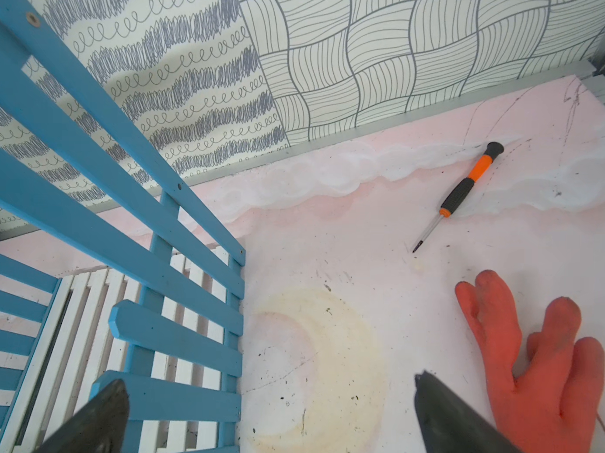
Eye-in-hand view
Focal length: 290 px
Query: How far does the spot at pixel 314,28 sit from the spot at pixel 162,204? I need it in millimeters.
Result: 244 mm
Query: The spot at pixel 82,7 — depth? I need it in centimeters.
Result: 27.2 cm
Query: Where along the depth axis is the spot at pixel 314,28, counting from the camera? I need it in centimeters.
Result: 32.5 cm
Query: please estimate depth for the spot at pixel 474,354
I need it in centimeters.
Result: 26.1 cm
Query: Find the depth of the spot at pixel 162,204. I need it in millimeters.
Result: 224 mm
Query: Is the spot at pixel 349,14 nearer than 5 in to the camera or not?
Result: no
